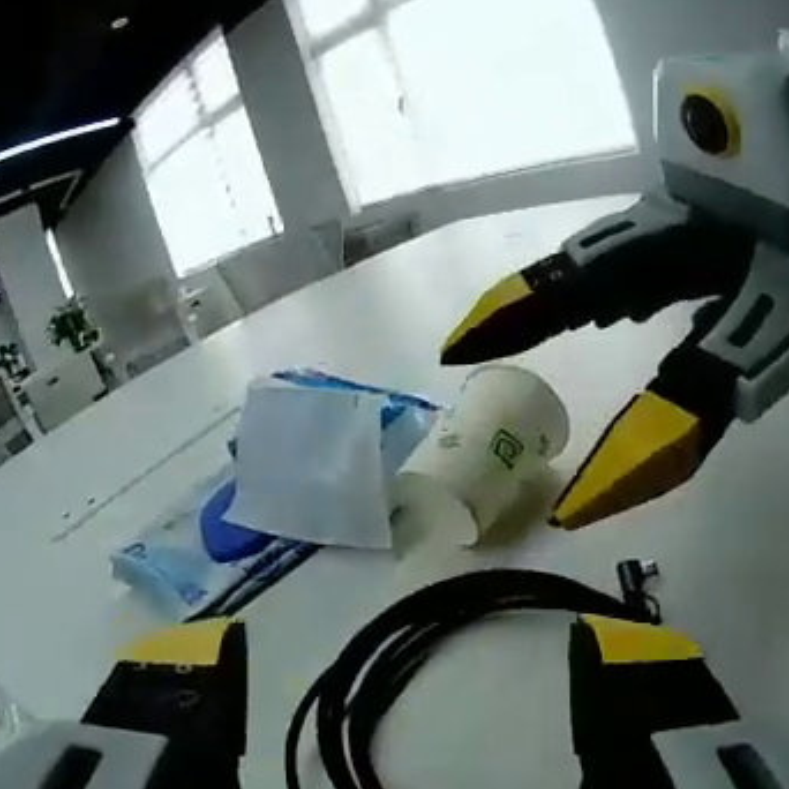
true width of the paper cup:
5.5 cm.
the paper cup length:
10.1 cm.
